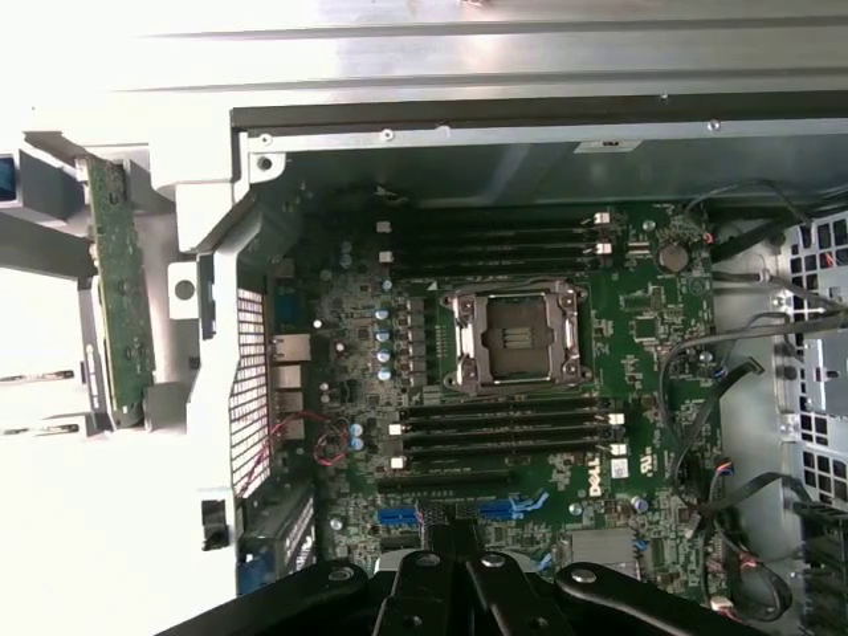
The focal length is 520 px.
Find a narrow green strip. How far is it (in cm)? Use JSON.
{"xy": [121, 290], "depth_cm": 31.3}
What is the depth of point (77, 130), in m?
0.267
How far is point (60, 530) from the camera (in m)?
0.367
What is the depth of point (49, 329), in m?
0.364
